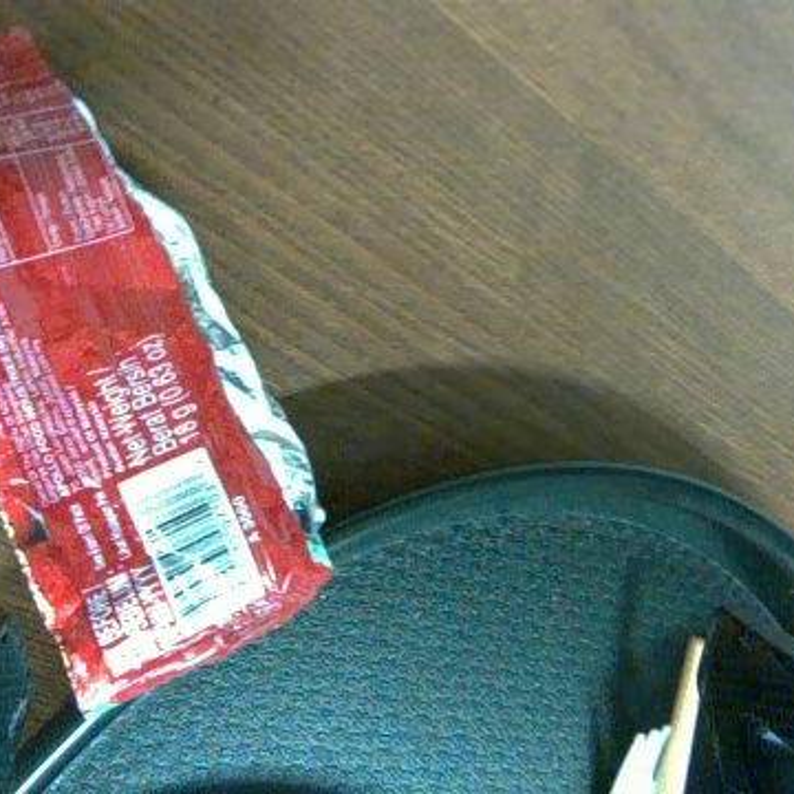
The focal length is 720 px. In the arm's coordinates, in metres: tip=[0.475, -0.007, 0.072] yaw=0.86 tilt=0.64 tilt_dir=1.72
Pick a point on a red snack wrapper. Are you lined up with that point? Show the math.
Red snack wrapper: at (18, 290)
Spot straight below the gripper: (212, 540)
Gap right in the picture ≈ -0.042 m
Gap up in the picture ≈ 0.053 m
Picture right, in the arm's axes = (cos(yaw), sin(yaw)) = (cos(0.86), sin(0.86)) = (0.652, 0.758)
Picture up, in the arm's axes = (-sin(yaw), cos(yaw)) = (-0.758, 0.652)
Move = gap right · picture right + gap up · picture up = -0.042 · (0.652, 0.758) + 0.053 · (-0.758, 0.652) = (-0.068, 0.003) m
New position = tip + move = (0.475, -0.007) + (-0.068, 0.003) = (0.407, -0.004) m
Length of the move = √((-0.068)² + 0.003²) = 0.068 m
Lined up (within 0.02 m)? 0.068 ≥ 0.02, so no
